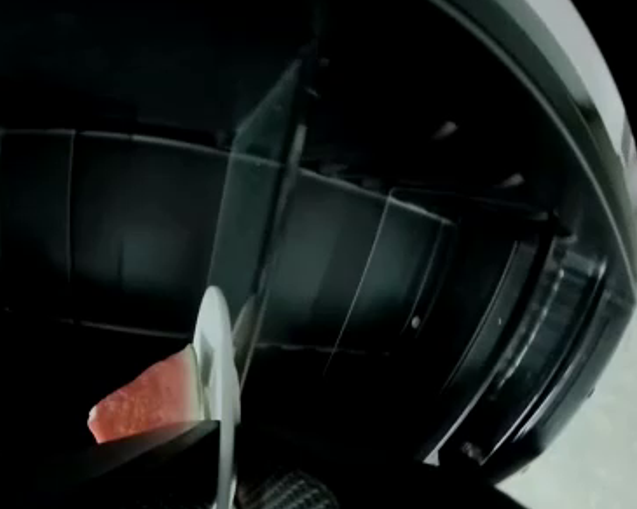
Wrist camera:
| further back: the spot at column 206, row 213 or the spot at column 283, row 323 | spot at column 283, row 323 |
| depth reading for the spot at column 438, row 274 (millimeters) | 461 |
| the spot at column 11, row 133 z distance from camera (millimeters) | 174 |
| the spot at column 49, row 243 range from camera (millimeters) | 228 |
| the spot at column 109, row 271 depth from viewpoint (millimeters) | 274 |
